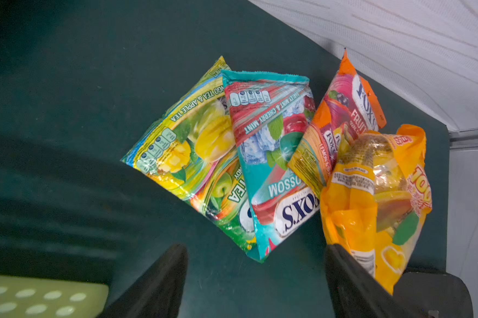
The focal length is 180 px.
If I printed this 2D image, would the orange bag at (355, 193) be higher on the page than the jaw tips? yes
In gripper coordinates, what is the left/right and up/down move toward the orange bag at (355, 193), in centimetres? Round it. right by 9, down by 2
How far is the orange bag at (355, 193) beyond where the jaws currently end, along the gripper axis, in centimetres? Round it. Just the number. 7
